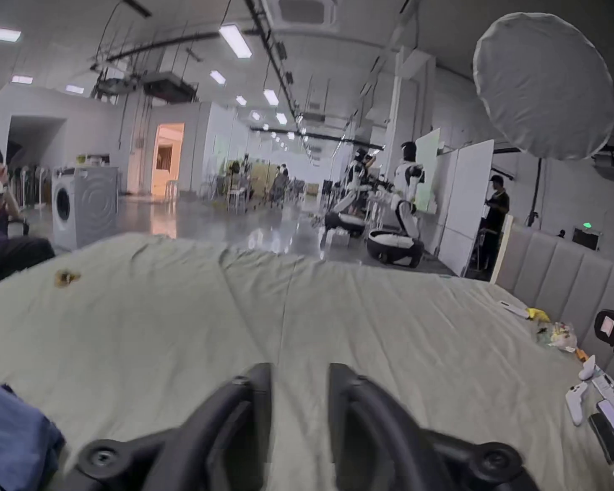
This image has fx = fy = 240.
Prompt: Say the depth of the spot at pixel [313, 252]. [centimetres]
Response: About 304.2 cm

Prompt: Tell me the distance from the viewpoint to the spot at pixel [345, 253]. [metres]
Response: About 3.074 m

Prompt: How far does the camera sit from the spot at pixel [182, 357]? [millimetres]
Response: About 339 mm

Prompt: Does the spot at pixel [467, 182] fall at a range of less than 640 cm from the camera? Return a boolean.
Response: True

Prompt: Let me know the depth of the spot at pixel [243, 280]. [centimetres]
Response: About 68.3 cm

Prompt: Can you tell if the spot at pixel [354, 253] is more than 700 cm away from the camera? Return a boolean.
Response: False

